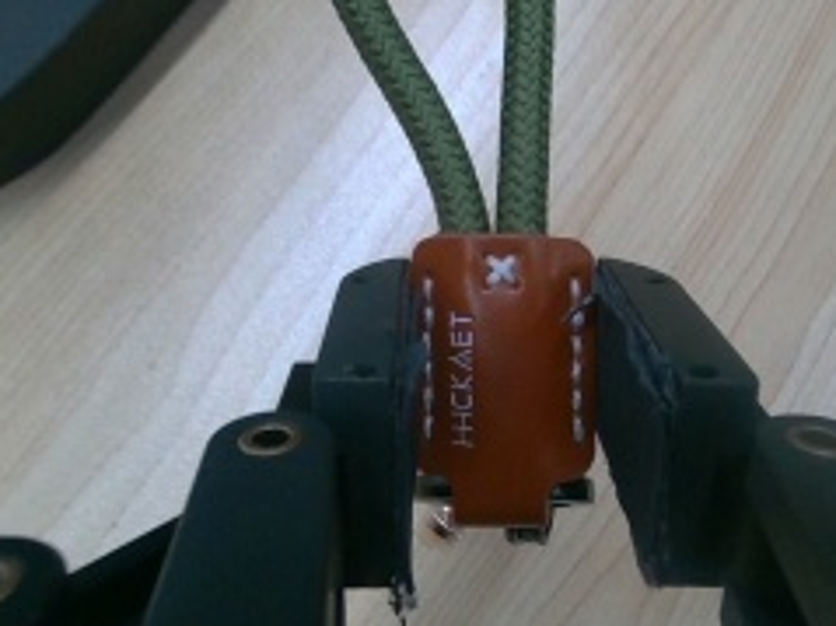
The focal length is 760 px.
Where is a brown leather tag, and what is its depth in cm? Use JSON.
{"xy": [501, 288], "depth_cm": 9.3}
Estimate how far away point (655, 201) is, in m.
0.21
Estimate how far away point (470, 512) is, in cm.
9.3
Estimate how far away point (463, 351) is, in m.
0.09
